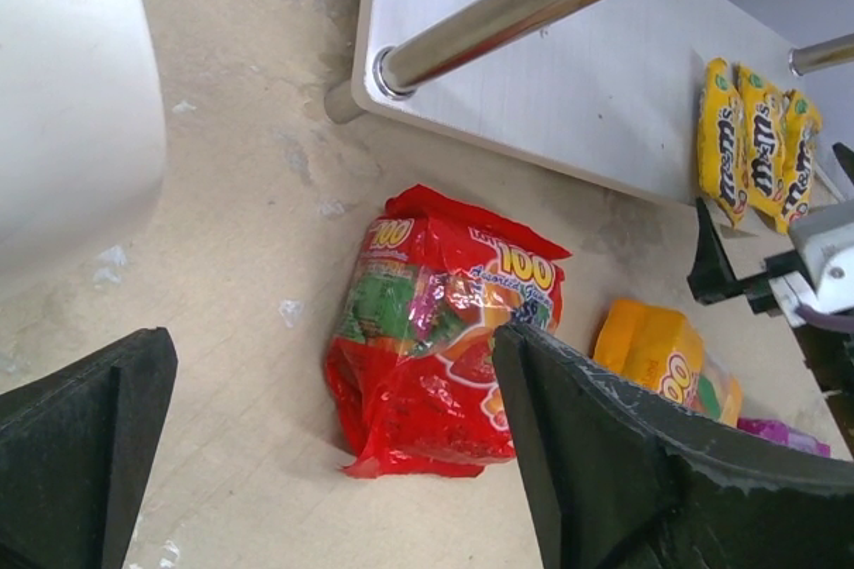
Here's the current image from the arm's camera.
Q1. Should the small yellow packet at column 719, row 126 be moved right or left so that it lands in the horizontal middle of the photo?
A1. left

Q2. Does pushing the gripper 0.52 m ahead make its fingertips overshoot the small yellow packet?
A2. yes

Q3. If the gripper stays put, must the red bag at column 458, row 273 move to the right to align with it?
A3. no

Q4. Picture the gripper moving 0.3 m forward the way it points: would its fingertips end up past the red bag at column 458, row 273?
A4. yes

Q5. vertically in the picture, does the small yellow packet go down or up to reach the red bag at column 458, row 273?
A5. down

